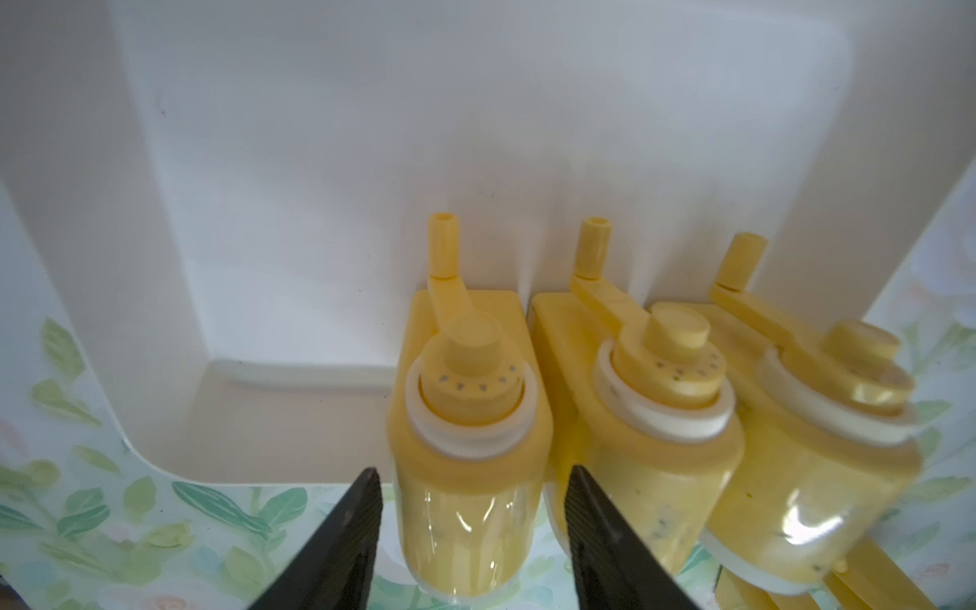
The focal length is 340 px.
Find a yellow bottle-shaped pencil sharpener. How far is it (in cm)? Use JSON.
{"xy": [469, 422], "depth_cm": 8.1}
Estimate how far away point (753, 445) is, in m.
0.103
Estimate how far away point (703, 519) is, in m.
0.094
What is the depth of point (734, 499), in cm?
11.0
